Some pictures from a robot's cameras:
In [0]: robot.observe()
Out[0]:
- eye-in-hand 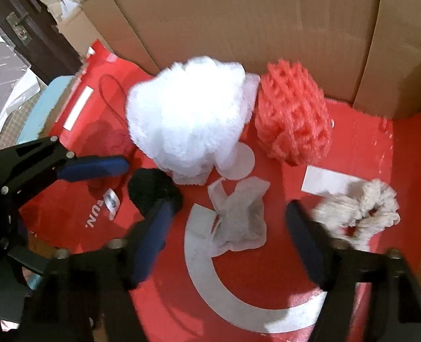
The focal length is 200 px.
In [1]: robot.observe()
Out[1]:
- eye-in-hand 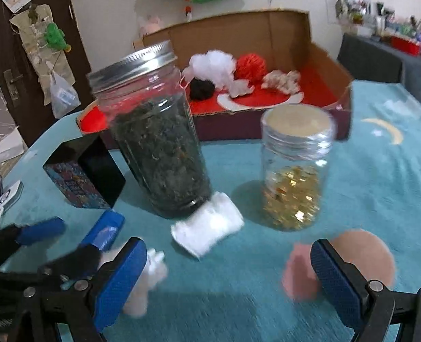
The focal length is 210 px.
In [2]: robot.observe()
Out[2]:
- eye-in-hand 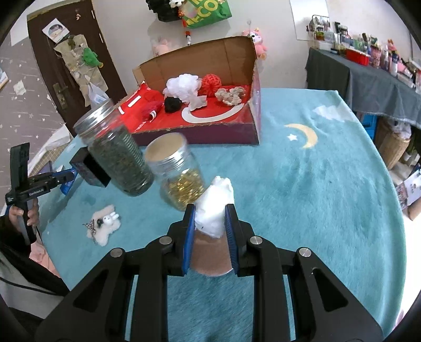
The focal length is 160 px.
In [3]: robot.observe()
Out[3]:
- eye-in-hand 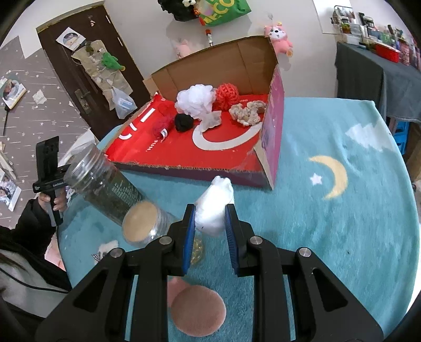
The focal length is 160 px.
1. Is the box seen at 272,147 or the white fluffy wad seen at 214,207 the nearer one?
The white fluffy wad, I think.
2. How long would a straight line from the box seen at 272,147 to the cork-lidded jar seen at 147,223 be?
Looks like 14.1 cm.
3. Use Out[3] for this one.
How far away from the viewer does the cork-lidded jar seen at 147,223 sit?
Approximately 10.6 cm.
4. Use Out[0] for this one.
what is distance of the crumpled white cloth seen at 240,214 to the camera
12.6 cm, roughly.
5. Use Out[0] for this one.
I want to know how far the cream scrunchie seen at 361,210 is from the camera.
I'd estimate 9.9 cm.
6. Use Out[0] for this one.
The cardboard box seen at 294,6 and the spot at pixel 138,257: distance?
15.8 cm or so.
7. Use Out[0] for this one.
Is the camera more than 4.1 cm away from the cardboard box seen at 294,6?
Yes.
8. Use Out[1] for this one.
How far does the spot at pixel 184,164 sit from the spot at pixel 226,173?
Looks like 6.3 cm.
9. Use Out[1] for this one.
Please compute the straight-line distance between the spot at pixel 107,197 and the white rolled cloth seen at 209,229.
Roughly 11.8 cm.
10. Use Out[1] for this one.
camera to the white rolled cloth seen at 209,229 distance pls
Approximately 13.7 cm.
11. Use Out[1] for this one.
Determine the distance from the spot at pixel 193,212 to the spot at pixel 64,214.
16.9 cm or so.
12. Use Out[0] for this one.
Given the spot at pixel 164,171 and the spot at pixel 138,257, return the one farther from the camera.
I think the spot at pixel 164,171.
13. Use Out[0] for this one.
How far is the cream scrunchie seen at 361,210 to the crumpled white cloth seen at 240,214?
Roughly 7.8 cm in a straight line.
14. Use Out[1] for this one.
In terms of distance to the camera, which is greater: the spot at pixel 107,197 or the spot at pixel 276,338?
The spot at pixel 107,197 is deeper.
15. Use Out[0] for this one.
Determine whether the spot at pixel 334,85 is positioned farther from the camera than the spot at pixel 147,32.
No.
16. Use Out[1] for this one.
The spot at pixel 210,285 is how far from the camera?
Its depth is about 12.3 cm.
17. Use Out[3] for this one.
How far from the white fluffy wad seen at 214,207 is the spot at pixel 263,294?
Looks like 7.3 cm.
